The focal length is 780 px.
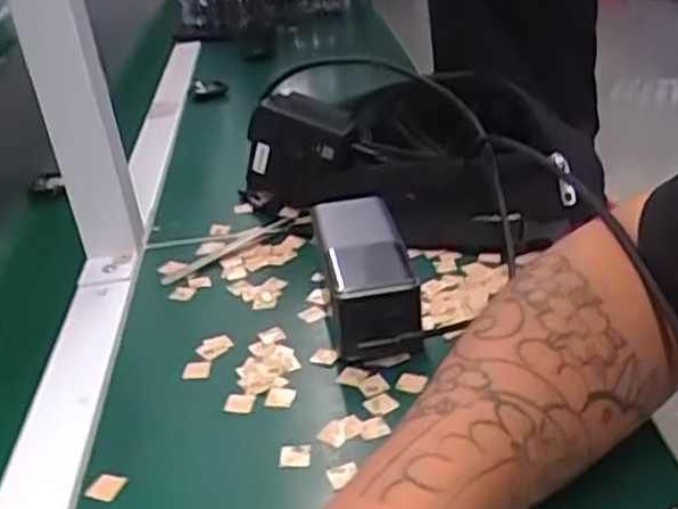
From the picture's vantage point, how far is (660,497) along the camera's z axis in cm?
35.4

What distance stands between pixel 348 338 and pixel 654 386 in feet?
0.574

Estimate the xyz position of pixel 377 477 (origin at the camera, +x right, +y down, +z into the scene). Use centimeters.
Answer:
(1.4, 8.3, 28.8)

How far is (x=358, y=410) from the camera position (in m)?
0.433

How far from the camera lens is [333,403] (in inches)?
17.35

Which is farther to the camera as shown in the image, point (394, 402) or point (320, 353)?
point (320, 353)

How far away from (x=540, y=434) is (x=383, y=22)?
4.512ft

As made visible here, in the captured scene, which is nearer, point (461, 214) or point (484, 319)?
point (484, 319)

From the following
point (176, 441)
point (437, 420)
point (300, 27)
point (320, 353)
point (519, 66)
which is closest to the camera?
point (437, 420)

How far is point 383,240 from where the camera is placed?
0.510m

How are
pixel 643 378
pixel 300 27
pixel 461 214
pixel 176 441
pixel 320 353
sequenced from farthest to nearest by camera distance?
pixel 300 27, pixel 461 214, pixel 320 353, pixel 176 441, pixel 643 378

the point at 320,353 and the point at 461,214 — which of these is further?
the point at 461,214

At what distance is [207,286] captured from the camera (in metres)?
0.575

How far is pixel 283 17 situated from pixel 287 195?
79.2 centimetres

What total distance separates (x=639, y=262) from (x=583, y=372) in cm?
7.3

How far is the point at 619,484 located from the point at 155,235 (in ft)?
1.382

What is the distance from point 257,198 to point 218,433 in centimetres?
30.1

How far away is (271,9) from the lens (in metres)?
1.387

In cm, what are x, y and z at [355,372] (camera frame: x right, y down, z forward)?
(1.0, 7.0, 46.4)

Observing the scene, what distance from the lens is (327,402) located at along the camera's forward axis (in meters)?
0.442

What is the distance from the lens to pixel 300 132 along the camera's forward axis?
626mm

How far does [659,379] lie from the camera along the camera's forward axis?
1.191 feet

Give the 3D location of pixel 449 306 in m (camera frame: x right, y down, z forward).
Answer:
(0.073, 0.035, 0.514)
